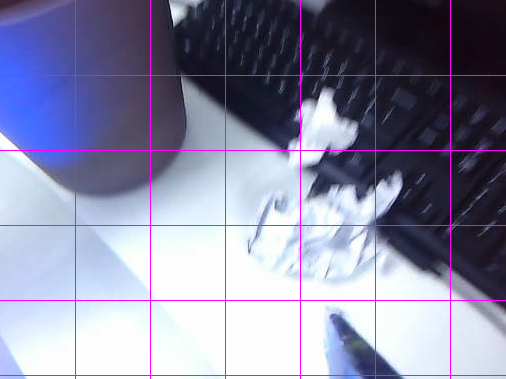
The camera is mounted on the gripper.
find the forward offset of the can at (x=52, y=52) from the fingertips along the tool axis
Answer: about 205 millimeters
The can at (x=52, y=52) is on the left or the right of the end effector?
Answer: left
